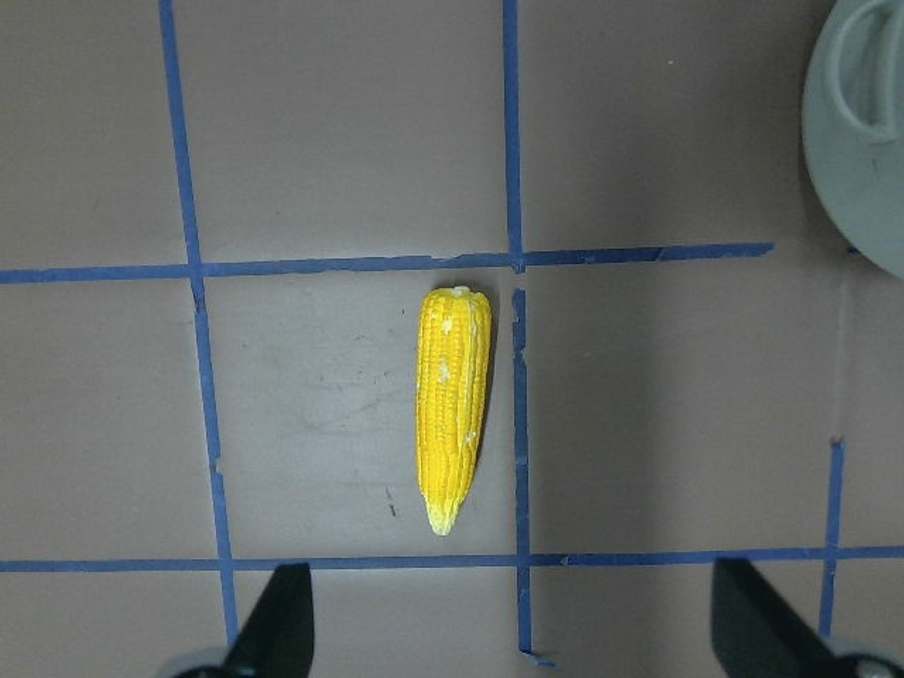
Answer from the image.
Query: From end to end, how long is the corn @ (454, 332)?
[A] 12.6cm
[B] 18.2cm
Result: [B] 18.2cm
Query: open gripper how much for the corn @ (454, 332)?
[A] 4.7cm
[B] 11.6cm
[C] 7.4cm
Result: [A] 4.7cm
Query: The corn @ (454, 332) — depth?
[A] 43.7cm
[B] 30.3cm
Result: [A] 43.7cm
